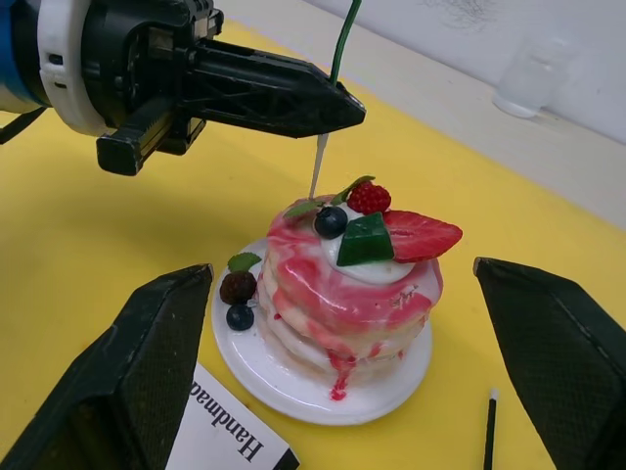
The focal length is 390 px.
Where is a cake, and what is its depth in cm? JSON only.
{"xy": [350, 283], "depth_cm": 15.5}
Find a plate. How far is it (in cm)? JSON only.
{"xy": [300, 397], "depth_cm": 17.8}
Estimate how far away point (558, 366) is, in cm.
7.1
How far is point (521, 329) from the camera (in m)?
0.082
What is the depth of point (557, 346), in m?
0.071
